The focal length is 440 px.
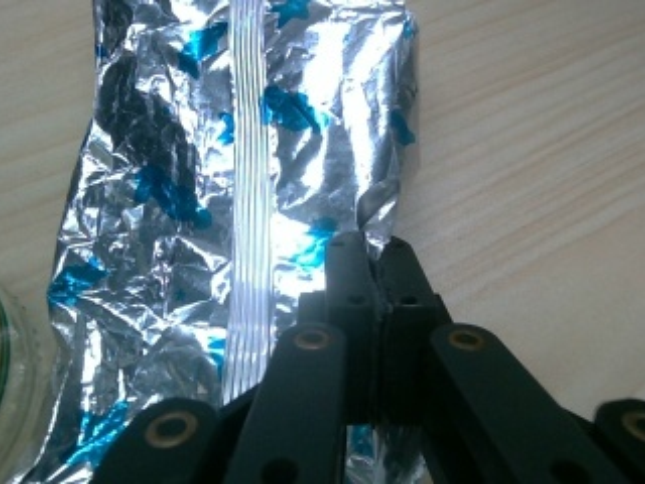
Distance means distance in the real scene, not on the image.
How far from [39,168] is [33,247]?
0.025m

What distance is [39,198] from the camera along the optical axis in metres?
0.119

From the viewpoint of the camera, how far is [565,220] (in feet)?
0.417

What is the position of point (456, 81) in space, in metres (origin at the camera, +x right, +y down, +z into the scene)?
(0.045, -0.054, 0.148)

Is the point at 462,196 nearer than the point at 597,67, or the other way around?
the point at 462,196

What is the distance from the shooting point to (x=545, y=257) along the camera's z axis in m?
0.121

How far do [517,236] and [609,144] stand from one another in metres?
0.051

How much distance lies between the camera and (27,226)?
0.379 feet

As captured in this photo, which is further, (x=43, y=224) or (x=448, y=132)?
(x=448, y=132)

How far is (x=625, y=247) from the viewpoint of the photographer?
12.5cm

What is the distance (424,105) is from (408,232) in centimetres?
4.8

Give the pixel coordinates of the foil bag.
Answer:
(238, 202)

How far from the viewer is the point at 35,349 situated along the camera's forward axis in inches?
3.19

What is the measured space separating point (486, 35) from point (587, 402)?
0.414 feet

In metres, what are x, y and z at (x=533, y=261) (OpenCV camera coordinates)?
(0.058, 0.005, 0.121)

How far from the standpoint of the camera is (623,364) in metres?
0.110

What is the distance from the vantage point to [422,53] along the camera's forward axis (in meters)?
0.152
